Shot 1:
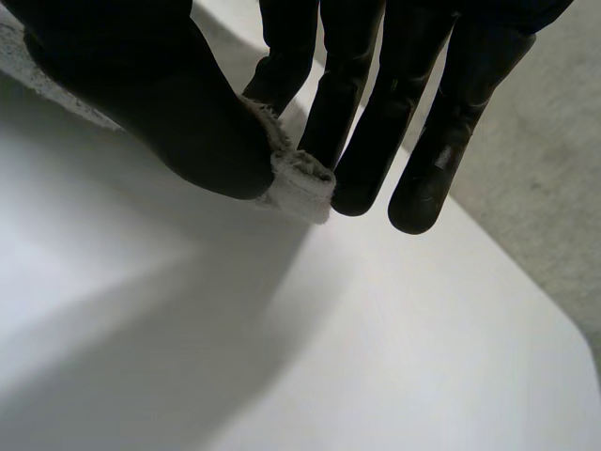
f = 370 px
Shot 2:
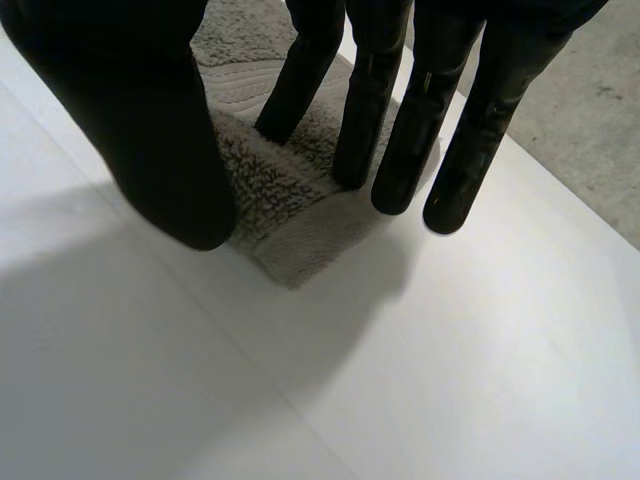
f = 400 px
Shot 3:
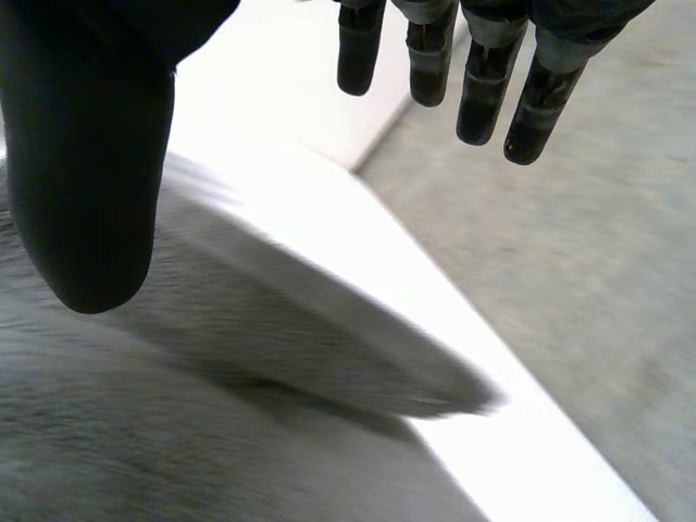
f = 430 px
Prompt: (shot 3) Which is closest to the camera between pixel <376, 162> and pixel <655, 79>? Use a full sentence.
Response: Between pixel <376, 162> and pixel <655, 79>, the one that comes first in depth is pixel <655, 79>.

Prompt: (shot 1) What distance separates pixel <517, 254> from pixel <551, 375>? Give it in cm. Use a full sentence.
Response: In the real scene, pixel <517, 254> and pixel <551, 375> are separated by 24.7 centimeters, point to point.

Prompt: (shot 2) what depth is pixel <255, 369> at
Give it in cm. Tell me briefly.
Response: Pixel <255, 369> appears at a camera distance of 10.2 centimeters.

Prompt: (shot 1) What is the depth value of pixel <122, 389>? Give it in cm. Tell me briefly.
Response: Looking through the camera, pixel <122, 389> is about 15.9 centimeters away.

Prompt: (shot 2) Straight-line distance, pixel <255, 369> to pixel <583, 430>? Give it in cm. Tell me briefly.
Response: The estimated distance from pixel <583, 430> to pixel <255, 369> is 15.5 centimeters.

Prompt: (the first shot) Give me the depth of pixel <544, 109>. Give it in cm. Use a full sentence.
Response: The estimated depth of pixel <544, 109> from the camera is 54.8 centimeters.

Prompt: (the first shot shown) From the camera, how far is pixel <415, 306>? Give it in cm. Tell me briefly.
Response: The depth of pixel <415, 306> is 33.9 centimeters.

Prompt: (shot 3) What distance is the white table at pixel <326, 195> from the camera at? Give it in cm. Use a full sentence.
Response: The white table at pixel <326, 195> has a depth from the camera of 61.4 centimeters.

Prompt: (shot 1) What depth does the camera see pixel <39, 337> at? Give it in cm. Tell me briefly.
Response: The z-distance from the camera to pixel <39, 337> is 15.3 centimeters.

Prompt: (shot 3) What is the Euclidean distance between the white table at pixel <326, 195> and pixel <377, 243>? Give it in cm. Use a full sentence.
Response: Measured in 3D, the distance from the white table at pixel <326, 195> to pixel <377, 243> is 10.1 centimeters.

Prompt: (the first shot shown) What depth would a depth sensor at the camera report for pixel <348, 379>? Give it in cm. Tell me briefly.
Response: The photo places pixel <348, 379> at a depth of 23.9 centimeters.

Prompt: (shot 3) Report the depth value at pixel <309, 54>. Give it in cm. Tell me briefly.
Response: Pixel <309, 54> sits 65.6 centimeters from the camera.

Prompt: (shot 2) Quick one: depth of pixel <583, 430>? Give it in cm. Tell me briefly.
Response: The depth of pixel <583, 430> is 16.8 centimeters.

